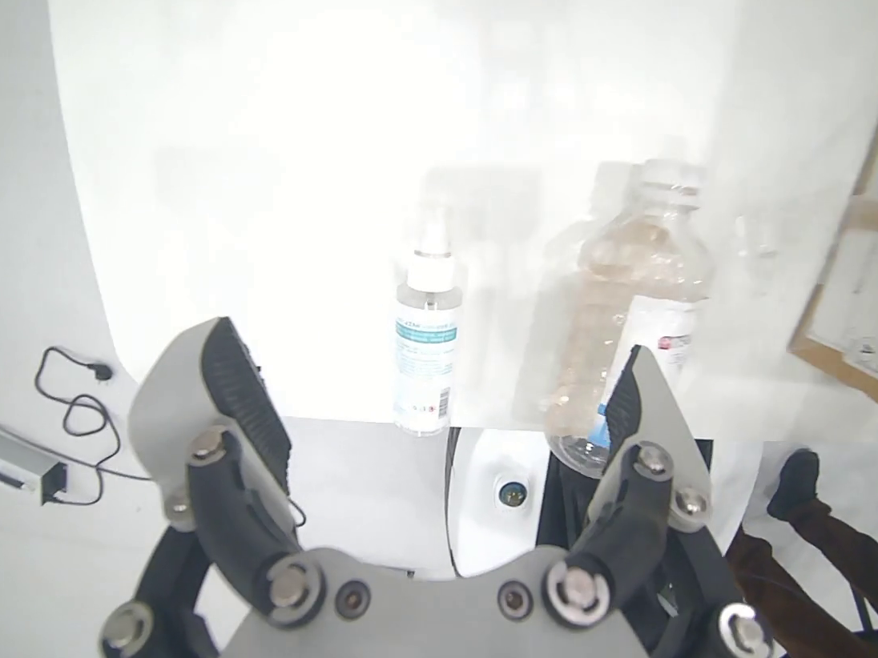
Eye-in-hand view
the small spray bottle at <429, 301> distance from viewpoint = 213 millimetres.
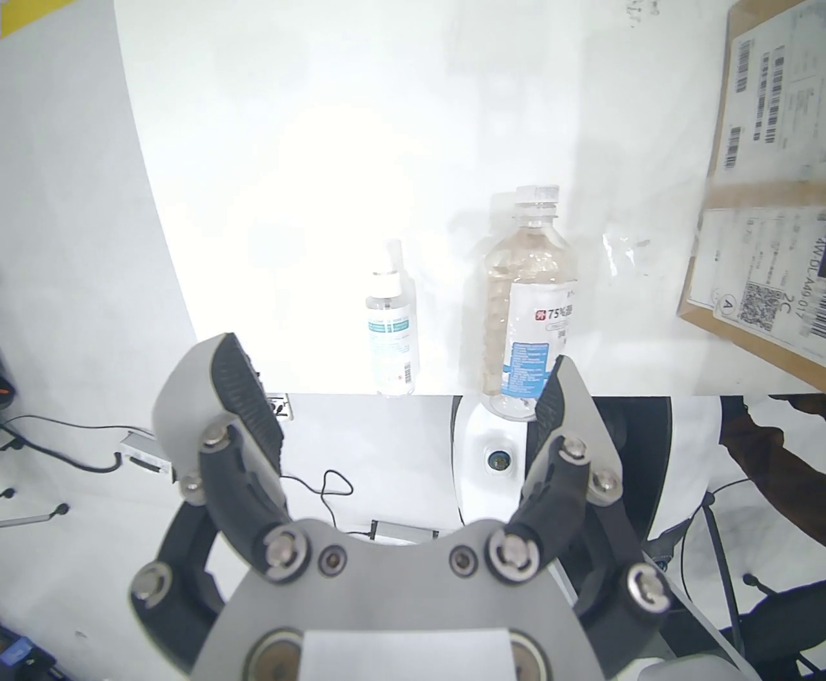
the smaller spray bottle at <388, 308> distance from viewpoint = 259 millimetres.
